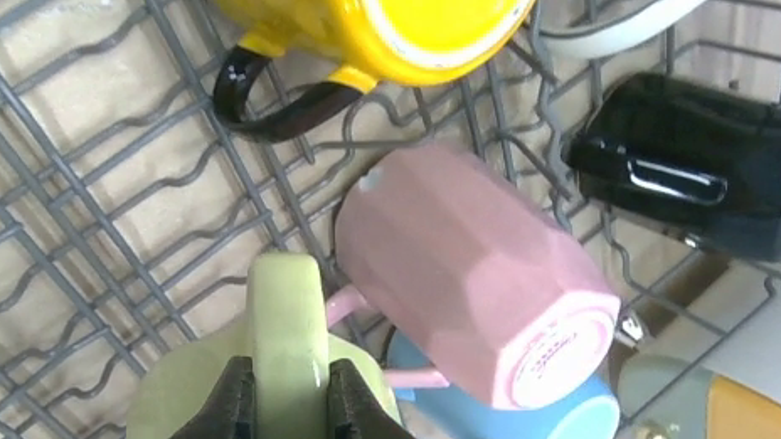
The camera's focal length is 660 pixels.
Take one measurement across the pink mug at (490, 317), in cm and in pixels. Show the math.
Actual size ≈ 12.7 cm
Edges: (346, 196), (573, 388)
Apparent size = √((573 − 346)² + (388 − 196)²) = 297 px
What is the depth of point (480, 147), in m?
0.339
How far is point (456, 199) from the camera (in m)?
0.270
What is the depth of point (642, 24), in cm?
22.6
